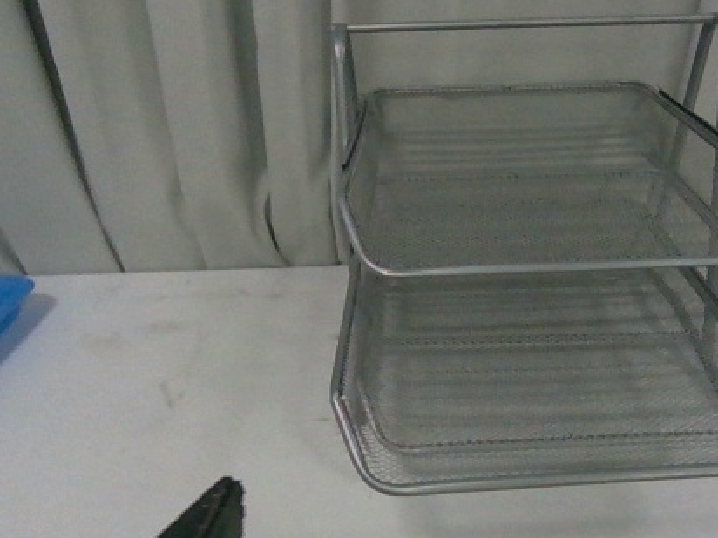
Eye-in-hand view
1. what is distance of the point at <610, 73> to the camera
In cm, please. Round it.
65 centimeters from the camera.
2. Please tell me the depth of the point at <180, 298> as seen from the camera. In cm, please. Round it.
Depth: 74 centimeters.
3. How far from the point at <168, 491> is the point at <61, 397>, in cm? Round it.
roughly 17 centimeters
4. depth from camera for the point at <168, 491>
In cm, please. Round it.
About 48 centimeters.
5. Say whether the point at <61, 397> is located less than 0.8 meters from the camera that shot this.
yes
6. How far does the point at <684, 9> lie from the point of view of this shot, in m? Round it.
Looks like 0.63 meters.
